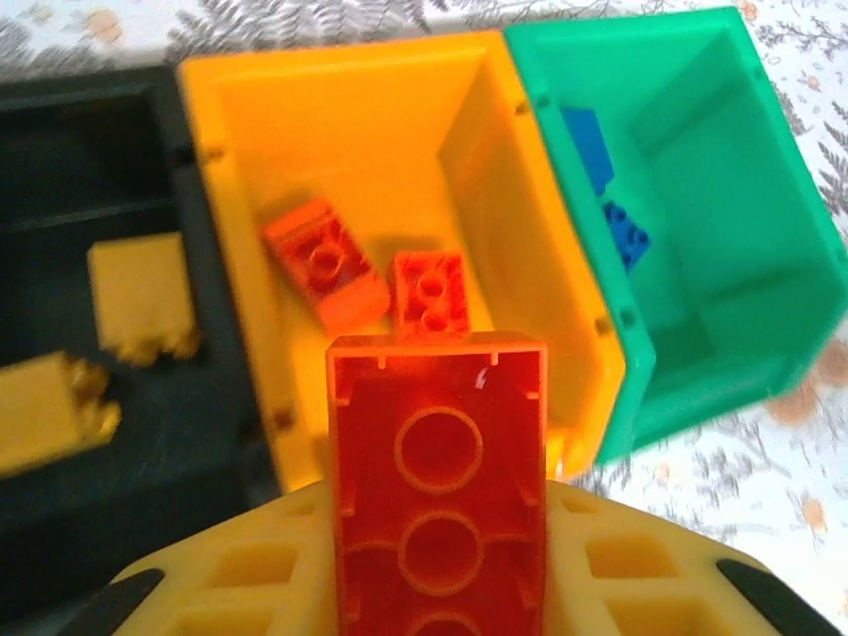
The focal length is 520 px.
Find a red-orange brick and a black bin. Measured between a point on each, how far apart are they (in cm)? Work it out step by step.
Red-orange brick: at (437, 490), depth ~ 7.0 cm
Black bin: at (81, 92), depth ~ 15.9 cm
Offset in the image plane ~ 14.4 cm
Depth offset = 15.9 - 7.0 = 8.9 cm
Distance = sqrt(offset in the image plane**2 + depth offset**2) = sqrt(14.4**2 + 8.9**2) = 16.9 cm
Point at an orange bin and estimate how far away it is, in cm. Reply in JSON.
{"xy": [346, 60], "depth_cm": 18.2}
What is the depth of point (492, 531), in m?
0.072
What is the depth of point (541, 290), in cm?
20.6
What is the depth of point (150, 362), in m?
0.213
